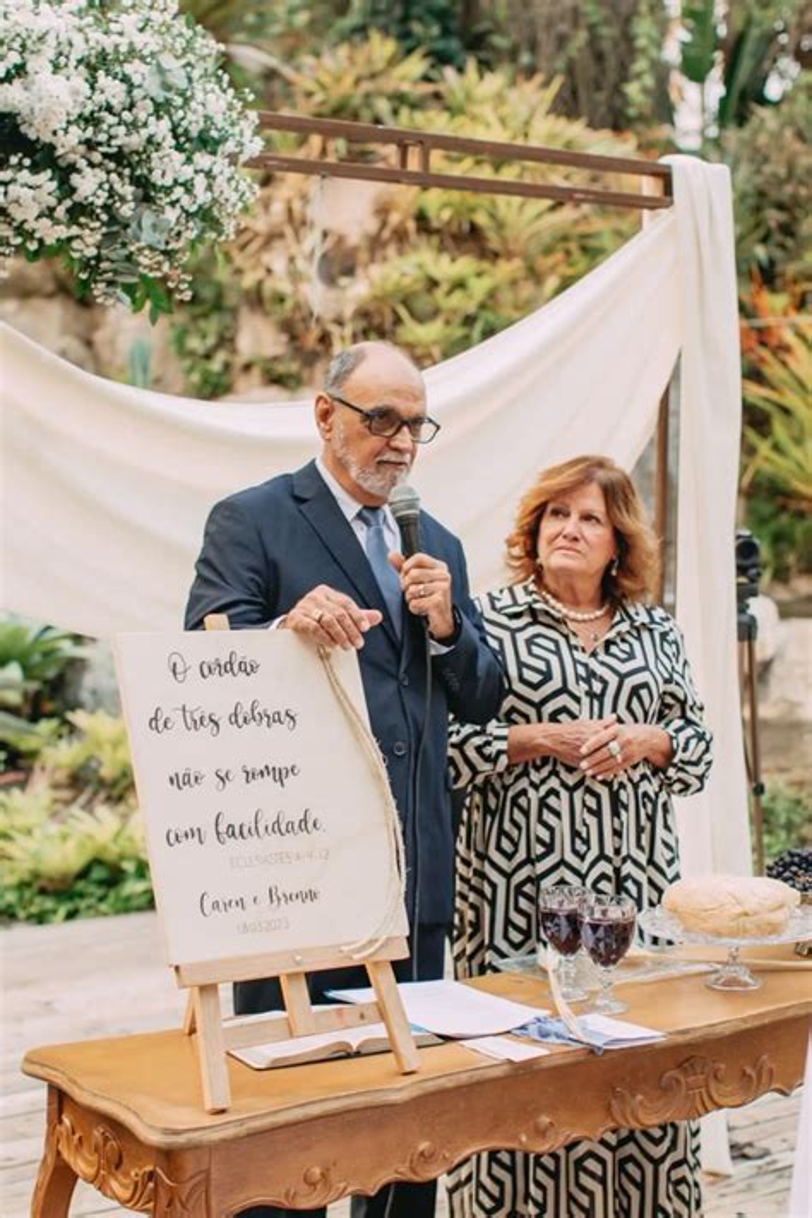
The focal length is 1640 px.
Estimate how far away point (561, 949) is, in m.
2.312
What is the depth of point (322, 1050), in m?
2.143
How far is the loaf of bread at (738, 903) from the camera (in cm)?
247.3
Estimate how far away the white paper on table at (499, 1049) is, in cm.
218.4
